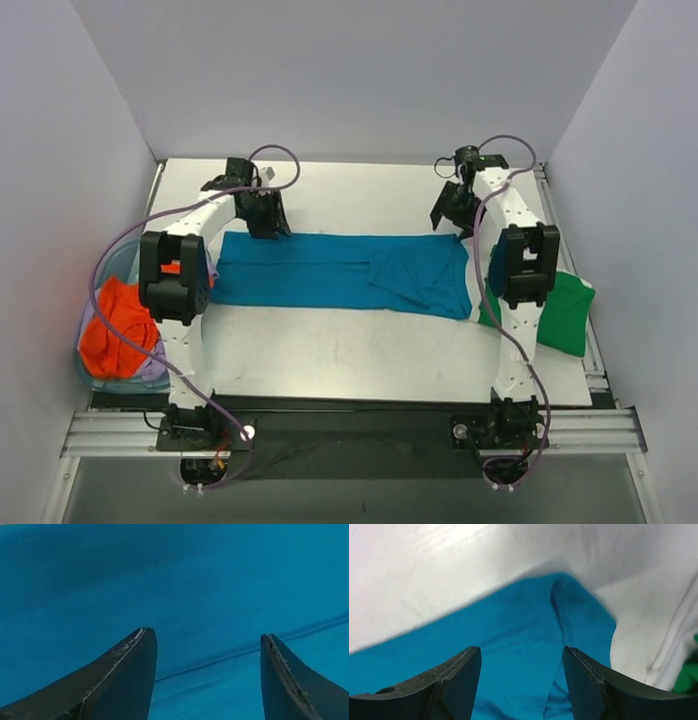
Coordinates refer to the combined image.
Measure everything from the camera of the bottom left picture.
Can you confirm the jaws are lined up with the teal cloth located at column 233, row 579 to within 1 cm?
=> no
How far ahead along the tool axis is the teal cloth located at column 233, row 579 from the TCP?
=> 5.1 cm
